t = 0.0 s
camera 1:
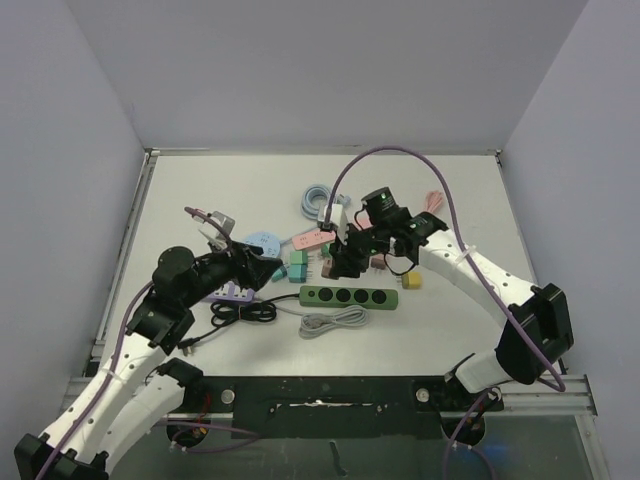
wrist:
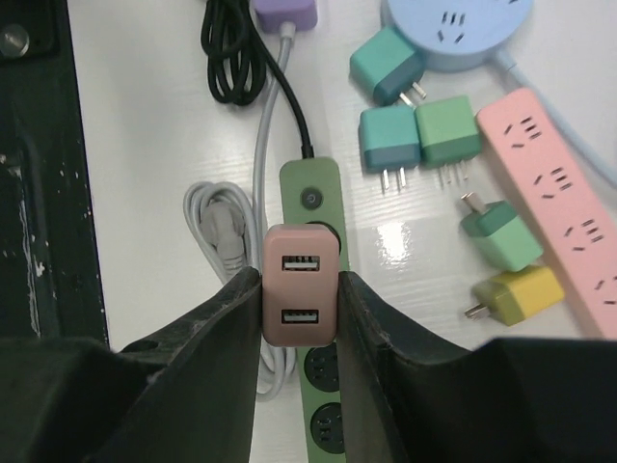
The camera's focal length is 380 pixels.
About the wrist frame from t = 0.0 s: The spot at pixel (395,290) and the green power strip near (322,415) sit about 0.109 metres from each other.
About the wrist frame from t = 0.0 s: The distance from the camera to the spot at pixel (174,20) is 0.333 metres.
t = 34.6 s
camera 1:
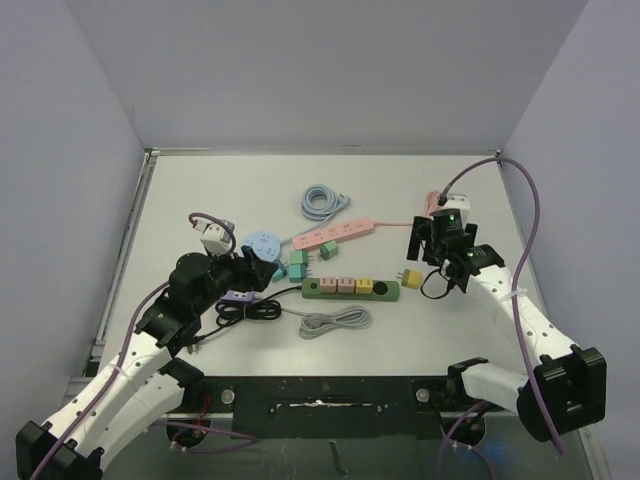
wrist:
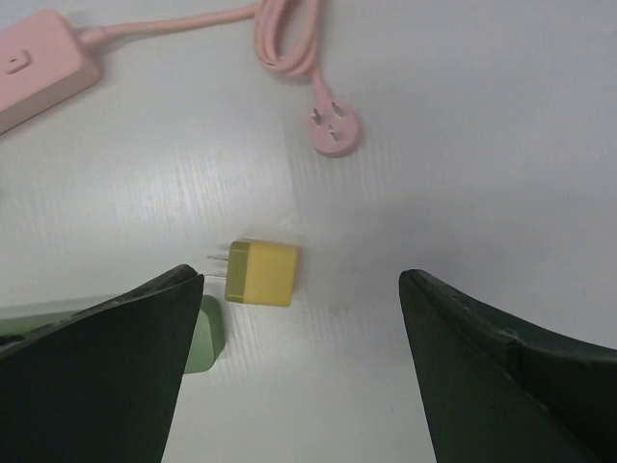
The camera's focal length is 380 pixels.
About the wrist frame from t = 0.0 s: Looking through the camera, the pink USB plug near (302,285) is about 0.123 metres away.
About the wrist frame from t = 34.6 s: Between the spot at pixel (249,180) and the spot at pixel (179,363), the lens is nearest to the spot at pixel (179,363).
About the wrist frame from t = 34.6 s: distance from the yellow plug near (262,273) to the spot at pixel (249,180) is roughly 0.069 metres
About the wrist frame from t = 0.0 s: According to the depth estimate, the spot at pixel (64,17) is 0.342 metres from the camera.
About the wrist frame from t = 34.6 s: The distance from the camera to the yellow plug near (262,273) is 0.249 metres.
